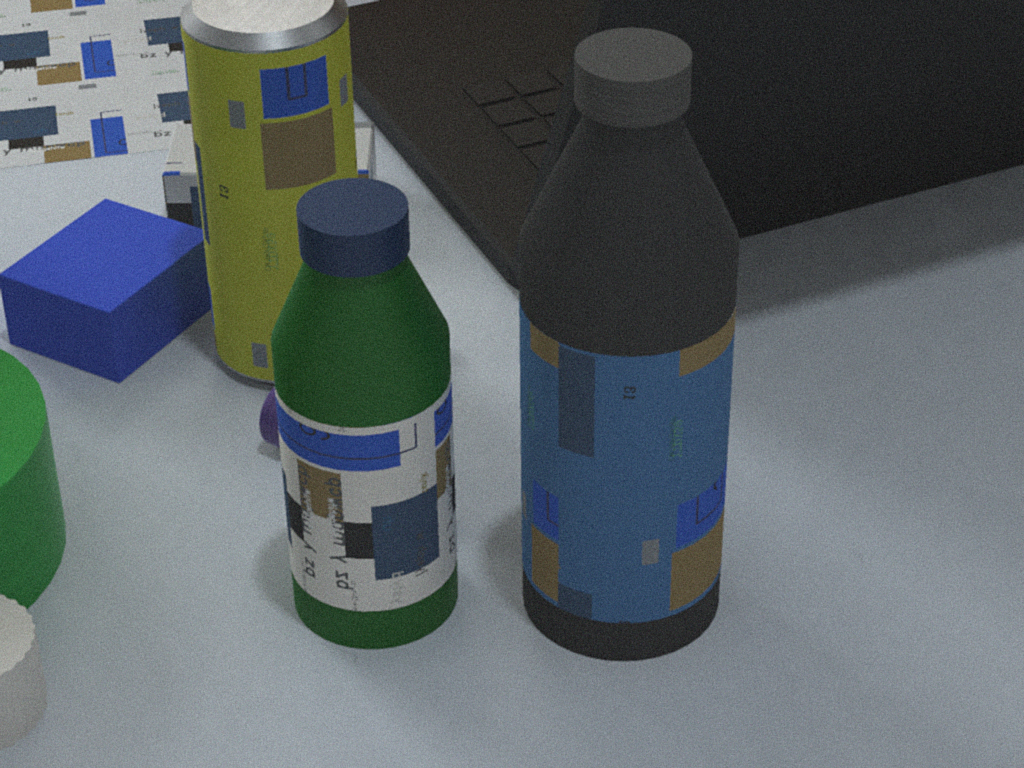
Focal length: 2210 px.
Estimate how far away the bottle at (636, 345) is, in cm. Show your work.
True size ~ 5.8 cm
Edge pixels: (520, 345), (733, 345)
Size in the image = 733 - 520 = 213 px
Depth = focal length * true size / size in the image = 2210 * 5.8 / 213 = 60.2 cm
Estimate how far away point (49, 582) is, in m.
0.676
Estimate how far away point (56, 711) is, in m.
0.631
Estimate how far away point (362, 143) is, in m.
0.845
